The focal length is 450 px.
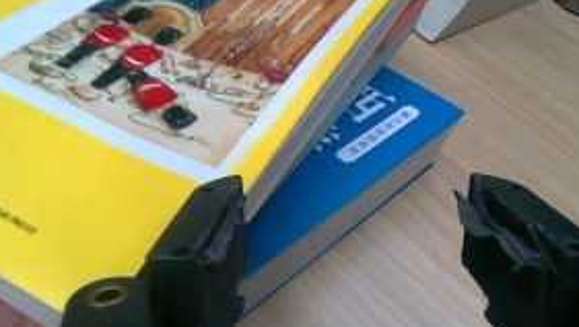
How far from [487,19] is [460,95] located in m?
0.094

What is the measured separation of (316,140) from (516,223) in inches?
4.00

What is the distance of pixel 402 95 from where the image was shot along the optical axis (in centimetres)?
19.9

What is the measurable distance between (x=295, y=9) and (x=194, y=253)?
126mm

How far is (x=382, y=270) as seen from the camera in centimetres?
18.1

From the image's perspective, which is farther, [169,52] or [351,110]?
[351,110]

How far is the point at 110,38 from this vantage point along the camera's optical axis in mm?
145

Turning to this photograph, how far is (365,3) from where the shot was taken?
0.173m

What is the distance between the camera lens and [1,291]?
0.085 m

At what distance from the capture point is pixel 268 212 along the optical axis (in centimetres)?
15.3

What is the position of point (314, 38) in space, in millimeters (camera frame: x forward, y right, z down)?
(155, 9, -43)

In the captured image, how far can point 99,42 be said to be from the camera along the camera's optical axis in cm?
14.3

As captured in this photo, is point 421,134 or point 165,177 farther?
point 421,134

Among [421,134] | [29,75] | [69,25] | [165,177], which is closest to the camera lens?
[165,177]

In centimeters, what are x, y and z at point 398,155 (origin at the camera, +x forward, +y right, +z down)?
(17.5, 4.3, -0.3)

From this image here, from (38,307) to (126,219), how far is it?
21 mm

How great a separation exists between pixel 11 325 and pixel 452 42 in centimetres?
28.3

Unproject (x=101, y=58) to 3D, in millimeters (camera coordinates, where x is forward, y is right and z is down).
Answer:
(135, -55, -31)

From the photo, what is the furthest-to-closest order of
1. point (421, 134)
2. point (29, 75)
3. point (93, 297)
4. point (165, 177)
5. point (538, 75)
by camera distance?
1. point (538, 75)
2. point (421, 134)
3. point (29, 75)
4. point (165, 177)
5. point (93, 297)

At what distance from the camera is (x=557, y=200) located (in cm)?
21.6

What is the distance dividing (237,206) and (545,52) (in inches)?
11.66

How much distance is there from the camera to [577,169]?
23.1 centimetres

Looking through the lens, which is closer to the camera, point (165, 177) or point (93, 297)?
point (93, 297)
